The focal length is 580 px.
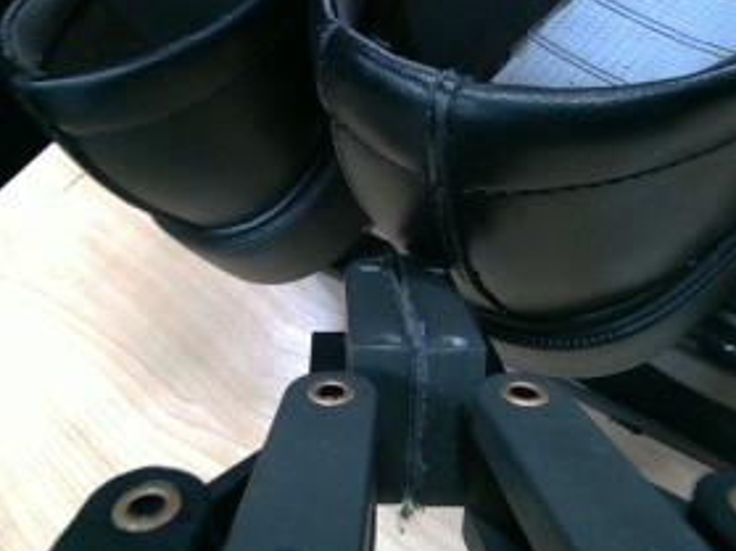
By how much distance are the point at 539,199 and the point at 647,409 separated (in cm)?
17.8

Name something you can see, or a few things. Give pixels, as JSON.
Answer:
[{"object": "black shoe", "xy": [605, 164]}]

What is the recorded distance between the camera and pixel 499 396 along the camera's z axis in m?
0.07

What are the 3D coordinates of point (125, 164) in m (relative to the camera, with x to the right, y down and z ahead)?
(-0.057, -0.026, 0.133)

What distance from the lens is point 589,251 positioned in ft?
0.28

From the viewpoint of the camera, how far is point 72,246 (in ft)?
1.31

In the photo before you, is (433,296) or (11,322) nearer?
(433,296)

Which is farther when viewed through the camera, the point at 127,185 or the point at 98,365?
the point at 98,365

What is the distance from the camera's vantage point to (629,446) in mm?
227

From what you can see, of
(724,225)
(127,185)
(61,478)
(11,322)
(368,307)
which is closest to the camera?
(368,307)

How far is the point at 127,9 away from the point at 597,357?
155mm

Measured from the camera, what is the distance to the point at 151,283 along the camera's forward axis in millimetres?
354

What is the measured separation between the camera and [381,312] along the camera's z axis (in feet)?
0.30

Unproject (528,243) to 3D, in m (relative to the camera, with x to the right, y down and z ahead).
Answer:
(0.024, -0.005, 0.086)

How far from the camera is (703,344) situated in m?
0.14

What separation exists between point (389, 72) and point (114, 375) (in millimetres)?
299

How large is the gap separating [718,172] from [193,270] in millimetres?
303

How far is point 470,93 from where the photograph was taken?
7.0 centimetres
